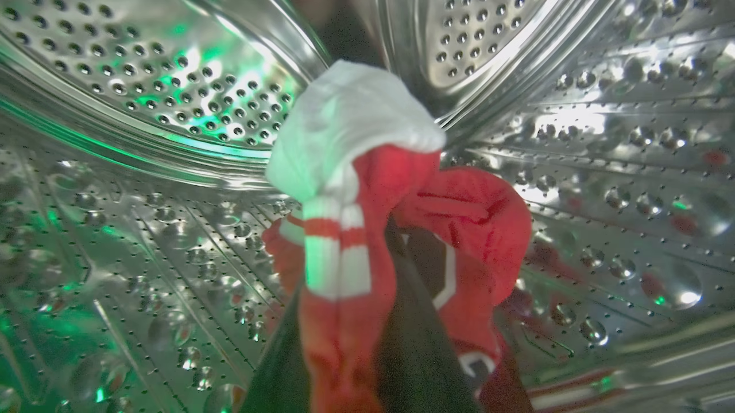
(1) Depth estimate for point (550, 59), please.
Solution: Approximately 0.265 m
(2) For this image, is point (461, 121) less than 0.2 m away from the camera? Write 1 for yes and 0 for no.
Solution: 0
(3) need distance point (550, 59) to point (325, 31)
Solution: Approximately 0.215 m
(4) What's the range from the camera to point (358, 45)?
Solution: Approximately 0.254 m
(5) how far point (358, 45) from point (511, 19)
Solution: Approximately 0.140 m
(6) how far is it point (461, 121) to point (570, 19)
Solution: Approximately 0.129 m
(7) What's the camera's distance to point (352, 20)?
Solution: Approximately 0.237 m
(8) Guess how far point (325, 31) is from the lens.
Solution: Approximately 0.244 m
